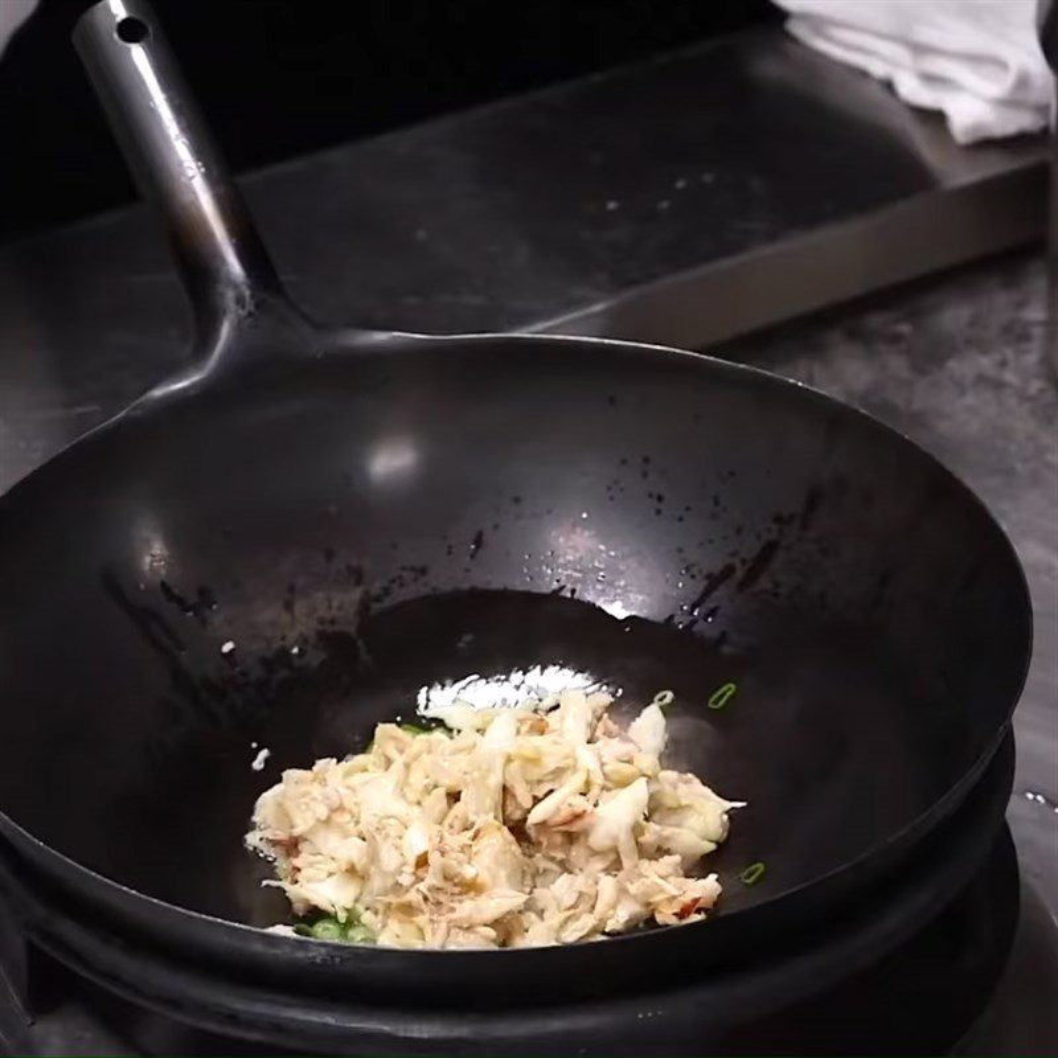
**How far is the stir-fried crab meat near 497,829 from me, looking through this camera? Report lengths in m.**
Approximately 0.800 metres

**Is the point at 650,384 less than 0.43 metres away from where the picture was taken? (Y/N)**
N

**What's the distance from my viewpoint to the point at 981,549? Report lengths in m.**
Approximately 0.824 metres

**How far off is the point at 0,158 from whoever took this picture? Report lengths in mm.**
Approximately 1125 millimetres

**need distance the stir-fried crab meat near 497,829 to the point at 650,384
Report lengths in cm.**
Approximately 19.8 centimetres

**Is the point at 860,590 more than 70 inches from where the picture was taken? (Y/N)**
N

